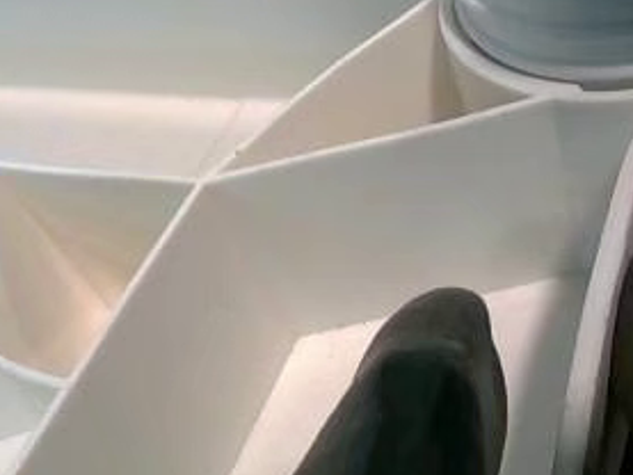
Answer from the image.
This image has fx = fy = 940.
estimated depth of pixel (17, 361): 13.6 cm.
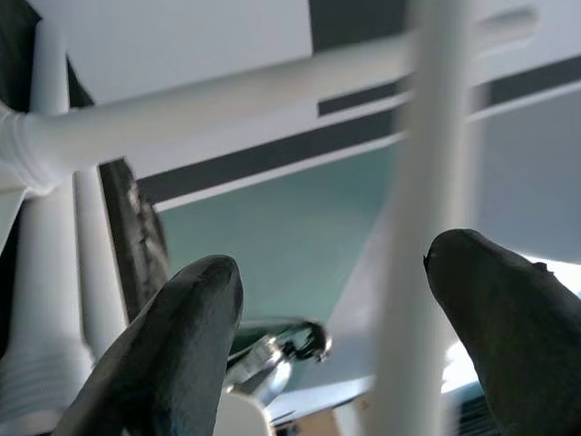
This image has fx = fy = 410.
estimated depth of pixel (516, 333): 6.7 cm.
